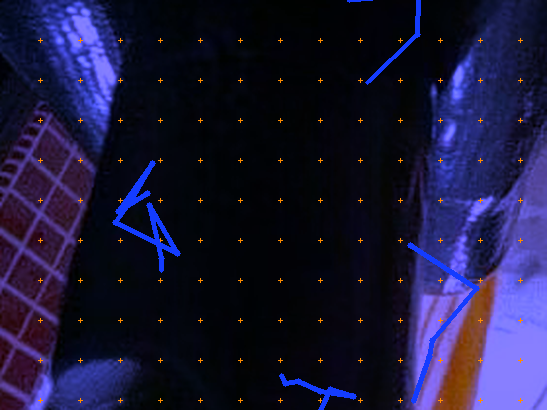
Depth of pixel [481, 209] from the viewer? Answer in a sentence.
Along the camera's viewing axis, pixel [481, 209] is 2.9 in out.
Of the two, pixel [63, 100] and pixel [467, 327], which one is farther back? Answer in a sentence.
Looking at pixel [63, 100] and pixel [467, 327], the one further back is pixel [467, 327].
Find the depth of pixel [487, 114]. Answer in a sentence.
The distance between the lens and pixel [487, 114] is 2.4 in.
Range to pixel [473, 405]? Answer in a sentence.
The picture puts pixel [473, 405] at a depth of 40.8 in.
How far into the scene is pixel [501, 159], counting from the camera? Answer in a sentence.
From the viewpoint of this photo, pixel [501, 159] is 2.6 in away.
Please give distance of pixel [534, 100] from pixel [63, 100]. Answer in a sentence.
Measured point to point, pixel [534, 100] and pixel [63, 100] are 1.5 in apart.
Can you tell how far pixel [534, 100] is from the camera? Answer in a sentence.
The depth of pixel [534, 100] is 2.4 in.
